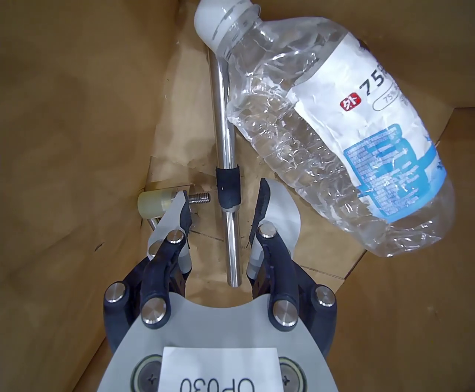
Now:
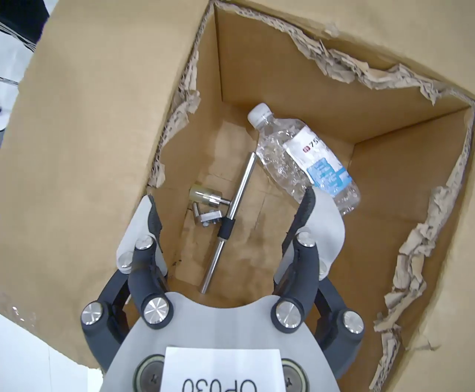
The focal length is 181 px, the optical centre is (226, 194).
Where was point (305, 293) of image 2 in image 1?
on the gripper
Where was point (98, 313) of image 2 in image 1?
on the gripper
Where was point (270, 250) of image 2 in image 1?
hidden
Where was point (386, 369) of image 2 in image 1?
out of view
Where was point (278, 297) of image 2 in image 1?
on the gripper
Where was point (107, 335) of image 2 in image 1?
on the gripper
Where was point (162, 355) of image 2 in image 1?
on the gripper
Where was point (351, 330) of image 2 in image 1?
on the gripper
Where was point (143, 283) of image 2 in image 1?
on the gripper
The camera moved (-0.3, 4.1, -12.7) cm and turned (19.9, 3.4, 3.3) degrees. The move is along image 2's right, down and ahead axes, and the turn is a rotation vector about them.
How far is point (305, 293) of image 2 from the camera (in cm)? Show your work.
Same point in image 1: it moves with the camera, so can't triangulate
Depth ≈ 6.5 cm
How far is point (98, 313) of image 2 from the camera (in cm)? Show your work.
Same point in image 1: it moves with the camera, so can't triangulate
Depth ≈ 7.1 cm
